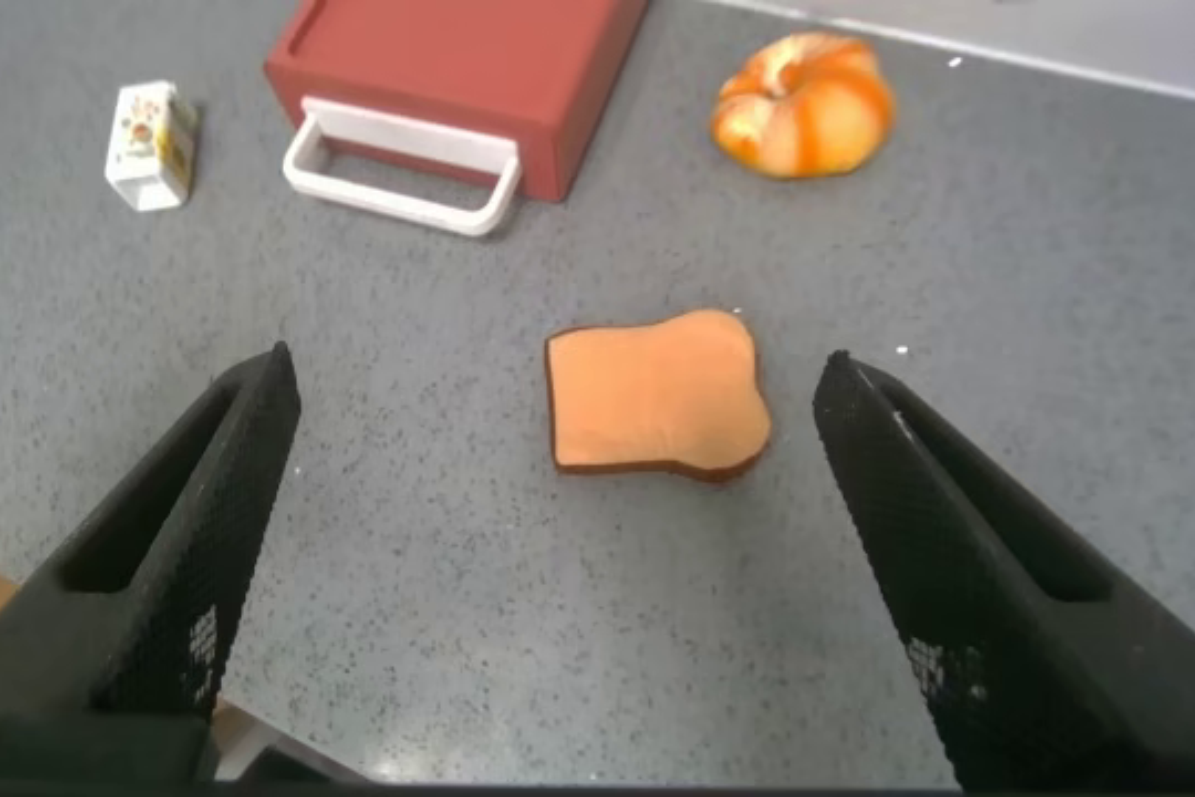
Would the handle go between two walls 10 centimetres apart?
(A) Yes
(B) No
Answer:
A
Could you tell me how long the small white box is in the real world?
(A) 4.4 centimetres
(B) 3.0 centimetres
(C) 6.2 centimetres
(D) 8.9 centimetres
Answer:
D
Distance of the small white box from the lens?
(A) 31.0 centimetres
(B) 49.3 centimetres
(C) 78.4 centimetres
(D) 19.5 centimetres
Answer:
B
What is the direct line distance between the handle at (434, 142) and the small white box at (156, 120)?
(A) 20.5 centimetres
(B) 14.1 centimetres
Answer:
A
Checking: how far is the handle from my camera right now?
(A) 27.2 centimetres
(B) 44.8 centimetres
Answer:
B
